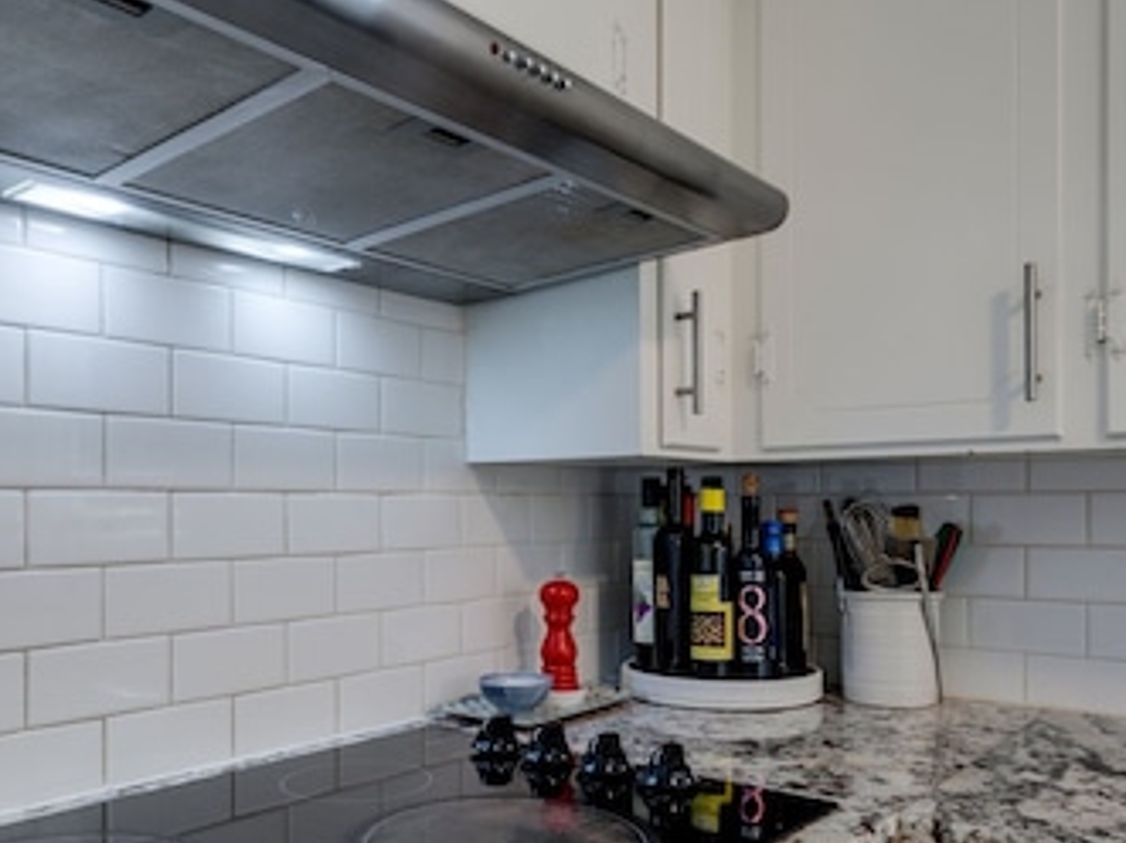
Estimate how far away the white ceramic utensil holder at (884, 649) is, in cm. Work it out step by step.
Edge pixels: (890, 589), (890, 709)
Real size ≈ 18.3 cm
Apparent size = 709 - 589 = 120 px
Focal length ≈ 990 px
Depth = focal length * real size / apparent size = 990 * 18.3 / 120 = 151.0 cm
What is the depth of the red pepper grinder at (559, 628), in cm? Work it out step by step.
Edge pixels: (559, 576), (560, 694)
Real size ≈ 18.5 cm
Apparent size = sqrt((560 - 559)^2 + (694 - 576)^2) = 118 px
Depth = focal length * real size / apparent size = 990 * 18.5 / 118 = 155.2 cm
